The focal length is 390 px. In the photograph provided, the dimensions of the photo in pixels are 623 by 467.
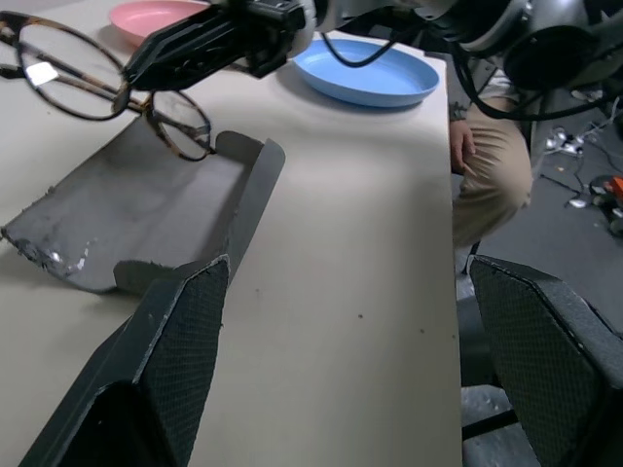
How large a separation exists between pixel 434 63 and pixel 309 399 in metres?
0.562

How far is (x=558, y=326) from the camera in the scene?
6.6cm

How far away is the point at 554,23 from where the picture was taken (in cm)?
27.5

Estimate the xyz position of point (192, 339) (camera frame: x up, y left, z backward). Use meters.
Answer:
(-0.021, 0.023, -0.075)

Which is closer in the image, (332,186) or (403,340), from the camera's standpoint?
(403,340)

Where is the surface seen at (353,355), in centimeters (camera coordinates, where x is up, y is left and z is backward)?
(-6.5, -2.3, -20.5)

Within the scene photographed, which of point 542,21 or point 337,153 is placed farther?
point 337,153

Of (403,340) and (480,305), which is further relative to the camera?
(403,340)

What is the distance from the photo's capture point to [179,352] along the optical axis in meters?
0.069

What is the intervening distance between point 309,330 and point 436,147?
269 millimetres

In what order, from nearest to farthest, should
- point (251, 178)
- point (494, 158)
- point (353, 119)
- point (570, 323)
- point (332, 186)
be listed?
1. point (570, 323)
2. point (251, 178)
3. point (332, 186)
4. point (353, 119)
5. point (494, 158)

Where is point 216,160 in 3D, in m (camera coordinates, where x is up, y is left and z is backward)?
(0.062, 0.078, -0.321)

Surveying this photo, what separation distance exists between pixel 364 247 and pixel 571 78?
21.7 centimetres

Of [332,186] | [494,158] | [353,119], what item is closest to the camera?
[332,186]

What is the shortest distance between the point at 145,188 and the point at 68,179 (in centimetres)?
5.3

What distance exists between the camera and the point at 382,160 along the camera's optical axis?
36.2 centimetres

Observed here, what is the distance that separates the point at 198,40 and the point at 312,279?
6.34 inches

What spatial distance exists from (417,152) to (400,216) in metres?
0.111

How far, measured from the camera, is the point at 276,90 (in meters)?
0.450

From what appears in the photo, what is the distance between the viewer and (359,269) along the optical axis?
254 mm

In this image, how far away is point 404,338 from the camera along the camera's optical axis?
0.218 metres

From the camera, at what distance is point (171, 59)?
225mm

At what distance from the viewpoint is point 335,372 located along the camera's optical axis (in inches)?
7.73
